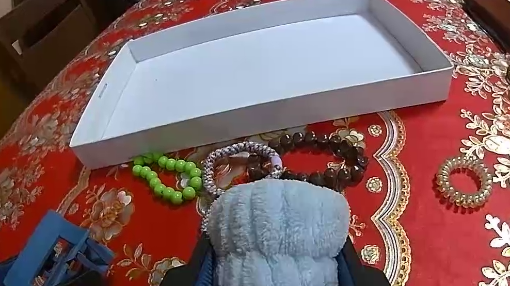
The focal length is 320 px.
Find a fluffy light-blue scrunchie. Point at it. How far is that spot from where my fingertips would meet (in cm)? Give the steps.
Where the fingertips would meet: at (271, 248), depth ≈ 12.9 cm
Fluffy light-blue scrunchie: at (279, 235), depth ≈ 10.3 cm
Ahead = object depth - fingertip depth = 10.3 - 12.9 = -2.6 cm
Right of the fingertips ≈ 0.2 cm
Down from the fingertips ≈ -1.2 cm
Total distance = √(ahead² + right² + down²) = √((-2.6)² + 0.2² + (-1.2)²) = 2.9 cm
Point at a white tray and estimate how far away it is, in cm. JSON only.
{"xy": [302, 60], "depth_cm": 31.5}
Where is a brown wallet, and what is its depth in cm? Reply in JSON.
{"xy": [508, 26], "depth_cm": 28.4}
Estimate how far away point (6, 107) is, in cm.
67.3
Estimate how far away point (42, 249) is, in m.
0.15
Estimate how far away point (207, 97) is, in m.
0.30
